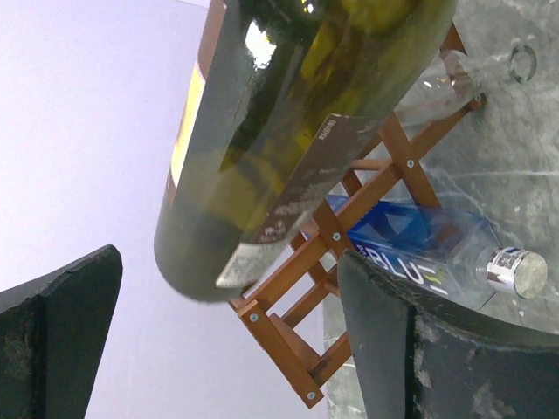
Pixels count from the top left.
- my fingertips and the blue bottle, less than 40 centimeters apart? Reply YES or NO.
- YES
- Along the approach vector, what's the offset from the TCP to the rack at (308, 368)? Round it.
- 3 centimeters
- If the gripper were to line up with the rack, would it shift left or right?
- right
